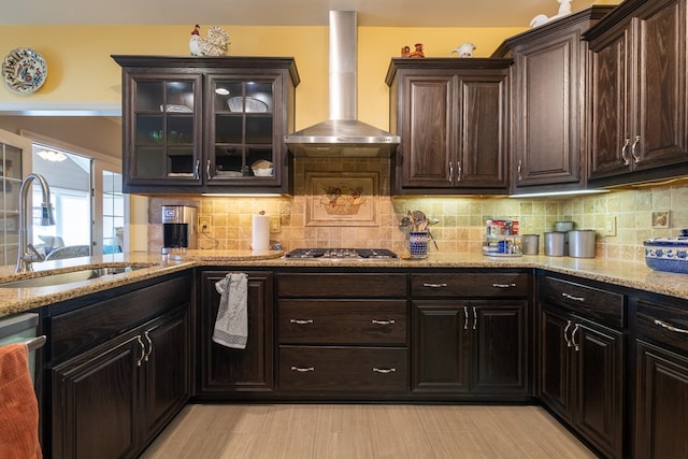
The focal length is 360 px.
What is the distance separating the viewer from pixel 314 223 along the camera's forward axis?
283 centimetres

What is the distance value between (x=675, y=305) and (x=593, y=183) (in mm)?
1037

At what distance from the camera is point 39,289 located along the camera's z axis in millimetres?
1201

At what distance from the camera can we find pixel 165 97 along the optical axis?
2.49 meters

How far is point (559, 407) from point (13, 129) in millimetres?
5100

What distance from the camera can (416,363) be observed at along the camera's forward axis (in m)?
2.20

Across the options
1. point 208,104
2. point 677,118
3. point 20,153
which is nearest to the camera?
point 677,118

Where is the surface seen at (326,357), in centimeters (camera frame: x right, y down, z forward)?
(-11, 79, 222)

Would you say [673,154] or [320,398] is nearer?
[673,154]

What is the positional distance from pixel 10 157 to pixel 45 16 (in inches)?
51.1

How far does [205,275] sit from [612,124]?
8.28 ft

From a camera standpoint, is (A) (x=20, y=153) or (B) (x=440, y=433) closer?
(B) (x=440, y=433)

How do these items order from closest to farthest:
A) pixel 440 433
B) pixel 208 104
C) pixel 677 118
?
pixel 677 118, pixel 440 433, pixel 208 104

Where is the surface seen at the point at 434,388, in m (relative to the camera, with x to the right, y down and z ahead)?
(0.56, 0.98, 2.20)

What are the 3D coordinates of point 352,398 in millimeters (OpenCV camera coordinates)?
(50, 1054, 2230)

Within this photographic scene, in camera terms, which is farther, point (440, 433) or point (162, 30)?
point (162, 30)

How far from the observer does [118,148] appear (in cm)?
552

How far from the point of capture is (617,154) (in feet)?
6.38

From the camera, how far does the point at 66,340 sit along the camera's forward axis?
119 centimetres

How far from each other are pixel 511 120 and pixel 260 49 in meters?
1.97

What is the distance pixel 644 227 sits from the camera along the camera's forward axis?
2.15 meters

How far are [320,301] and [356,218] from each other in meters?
0.85

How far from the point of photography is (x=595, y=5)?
6.90ft
